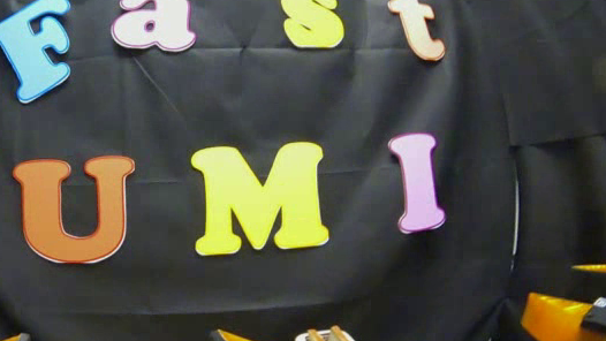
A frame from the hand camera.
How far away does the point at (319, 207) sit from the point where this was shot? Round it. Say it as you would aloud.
Thirty-six inches.

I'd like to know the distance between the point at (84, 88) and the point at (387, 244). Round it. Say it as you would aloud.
Thirty-six inches.

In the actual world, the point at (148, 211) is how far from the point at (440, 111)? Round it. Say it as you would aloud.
Thirty-four inches.

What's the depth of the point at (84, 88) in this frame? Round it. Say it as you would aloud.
Thirty inches.

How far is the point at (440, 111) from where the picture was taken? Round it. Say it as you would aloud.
Forty inches.

